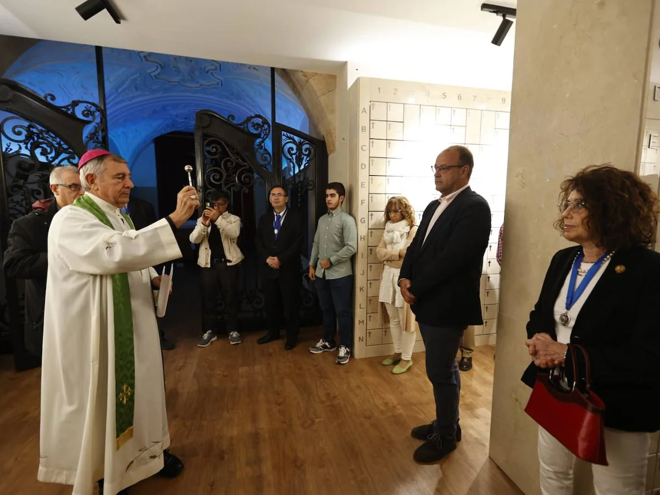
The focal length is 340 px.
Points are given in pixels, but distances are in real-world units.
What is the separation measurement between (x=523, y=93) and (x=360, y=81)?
169 cm

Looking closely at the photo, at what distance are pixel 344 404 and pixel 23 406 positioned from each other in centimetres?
235

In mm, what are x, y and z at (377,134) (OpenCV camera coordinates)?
(436, -1029, 3111)

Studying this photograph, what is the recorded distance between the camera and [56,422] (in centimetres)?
156

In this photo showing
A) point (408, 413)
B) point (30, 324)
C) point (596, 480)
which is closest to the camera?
point (596, 480)

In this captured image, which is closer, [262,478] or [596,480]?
[596,480]

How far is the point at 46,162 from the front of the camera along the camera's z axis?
10.5 feet

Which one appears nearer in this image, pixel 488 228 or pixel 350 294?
pixel 488 228

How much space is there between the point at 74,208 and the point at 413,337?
2580 mm

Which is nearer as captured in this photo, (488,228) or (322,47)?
(488,228)

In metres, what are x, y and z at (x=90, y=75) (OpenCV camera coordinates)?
(-2.61, -1.88, 3.76)

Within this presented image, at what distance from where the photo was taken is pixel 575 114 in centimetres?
139

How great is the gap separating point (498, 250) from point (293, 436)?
90.1 inches

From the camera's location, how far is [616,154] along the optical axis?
1.22 metres

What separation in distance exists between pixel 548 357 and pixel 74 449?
6.62 feet

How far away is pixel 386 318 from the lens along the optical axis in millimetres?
3353

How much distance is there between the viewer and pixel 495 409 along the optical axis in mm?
1885

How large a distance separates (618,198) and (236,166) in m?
3.41

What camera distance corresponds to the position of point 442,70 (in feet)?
11.9

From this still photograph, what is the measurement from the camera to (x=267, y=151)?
3775 millimetres

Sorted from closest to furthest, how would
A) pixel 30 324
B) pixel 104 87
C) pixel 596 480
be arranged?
pixel 596 480, pixel 30 324, pixel 104 87

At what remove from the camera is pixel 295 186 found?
13.1 ft

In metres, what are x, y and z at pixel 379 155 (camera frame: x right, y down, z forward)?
(0.46, -0.85, 3.15)
